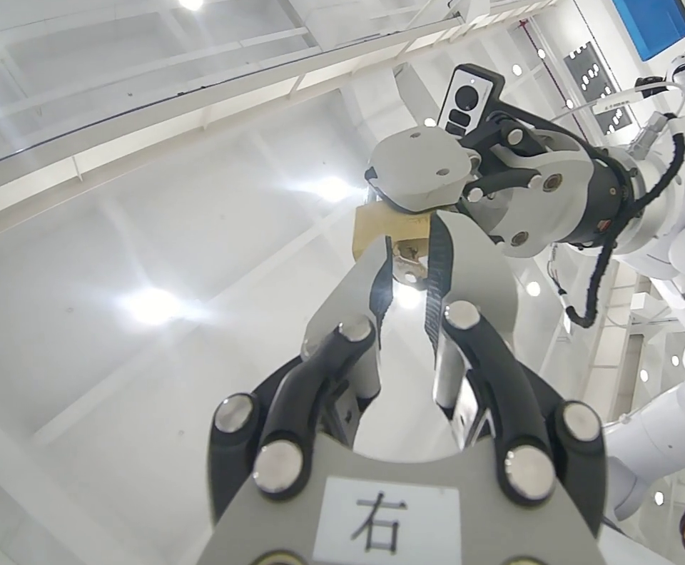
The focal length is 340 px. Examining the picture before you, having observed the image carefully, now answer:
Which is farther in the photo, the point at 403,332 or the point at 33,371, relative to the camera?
the point at 403,332

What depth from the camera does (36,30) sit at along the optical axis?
338.4 centimetres

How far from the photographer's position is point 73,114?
12.038 ft

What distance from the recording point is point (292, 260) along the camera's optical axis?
15.645 ft

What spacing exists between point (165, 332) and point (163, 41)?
11.475 ft

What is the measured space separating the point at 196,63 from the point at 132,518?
5.205 m

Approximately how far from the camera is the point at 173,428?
4.268 metres

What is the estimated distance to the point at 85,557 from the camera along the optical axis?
3.688 metres

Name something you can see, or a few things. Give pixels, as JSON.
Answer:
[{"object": "small silver key", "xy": [410, 257]}]

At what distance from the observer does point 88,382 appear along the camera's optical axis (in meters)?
3.911

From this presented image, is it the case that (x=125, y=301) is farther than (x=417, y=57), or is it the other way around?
(x=417, y=57)

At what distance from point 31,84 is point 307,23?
3298mm

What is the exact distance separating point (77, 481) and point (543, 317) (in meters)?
6.309

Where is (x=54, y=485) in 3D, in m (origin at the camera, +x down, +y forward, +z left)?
(1.988, 3.619, 2.812)

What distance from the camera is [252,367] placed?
15.368 ft

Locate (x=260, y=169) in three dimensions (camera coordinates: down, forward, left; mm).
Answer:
(-1534, 4562, 1080)

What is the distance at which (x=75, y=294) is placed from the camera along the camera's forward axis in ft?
12.676
